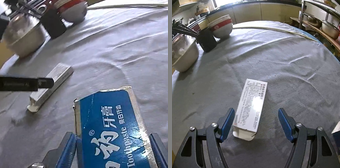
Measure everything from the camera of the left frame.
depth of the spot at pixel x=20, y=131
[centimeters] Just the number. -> 29.0
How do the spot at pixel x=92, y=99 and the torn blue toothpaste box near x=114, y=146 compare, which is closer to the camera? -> torn blue toothpaste box near x=114, y=146
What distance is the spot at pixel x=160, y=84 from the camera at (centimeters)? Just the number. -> 20.4
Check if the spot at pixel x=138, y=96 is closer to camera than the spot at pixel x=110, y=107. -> no
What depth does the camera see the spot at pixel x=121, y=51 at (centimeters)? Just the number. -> 30.6
